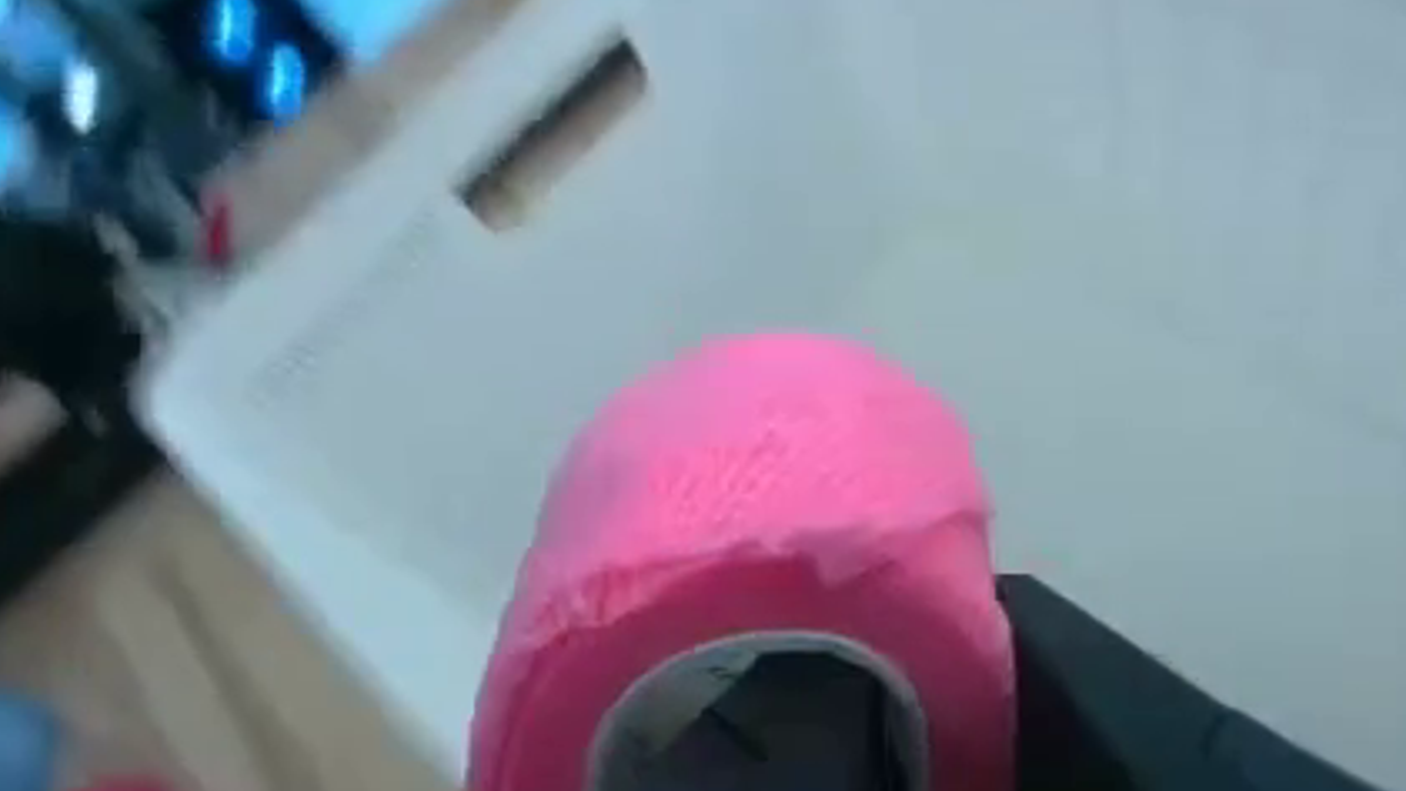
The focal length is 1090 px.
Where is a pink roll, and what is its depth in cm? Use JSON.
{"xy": [769, 498], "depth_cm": 8.3}
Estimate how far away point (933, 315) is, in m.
0.496
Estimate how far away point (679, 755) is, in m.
0.069
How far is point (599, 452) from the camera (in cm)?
9.7
